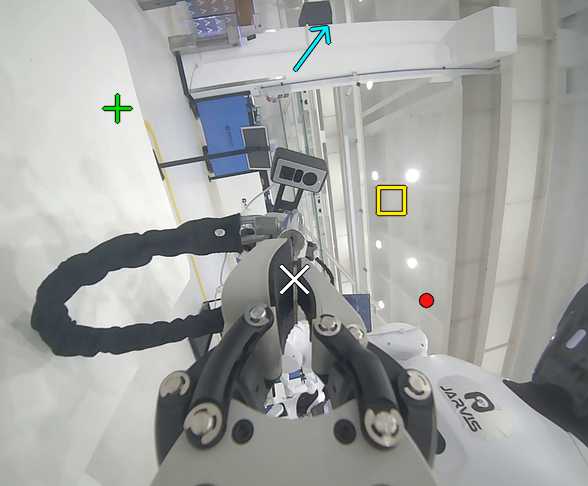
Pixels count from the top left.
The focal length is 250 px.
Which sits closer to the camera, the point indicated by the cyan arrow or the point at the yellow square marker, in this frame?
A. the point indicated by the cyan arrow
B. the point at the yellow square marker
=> A
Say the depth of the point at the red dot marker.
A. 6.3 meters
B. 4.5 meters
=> B
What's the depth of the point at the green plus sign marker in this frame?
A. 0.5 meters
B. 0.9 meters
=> A
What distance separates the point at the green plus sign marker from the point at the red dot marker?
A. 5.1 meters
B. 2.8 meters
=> A
